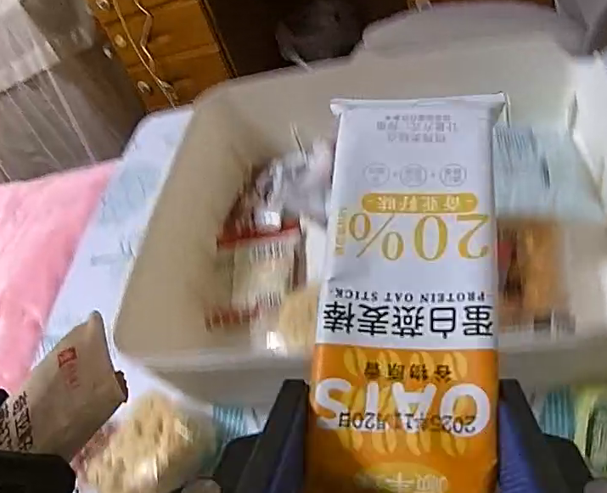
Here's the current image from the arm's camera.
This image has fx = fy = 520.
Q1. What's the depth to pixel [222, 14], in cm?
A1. 128.7

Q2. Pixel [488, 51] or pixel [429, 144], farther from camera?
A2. pixel [488, 51]

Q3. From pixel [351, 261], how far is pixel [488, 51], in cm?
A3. 30.5

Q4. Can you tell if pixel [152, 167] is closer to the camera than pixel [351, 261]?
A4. No.

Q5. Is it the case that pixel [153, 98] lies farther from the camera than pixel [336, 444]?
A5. Yes.

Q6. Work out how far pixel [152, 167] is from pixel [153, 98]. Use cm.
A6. 103.7

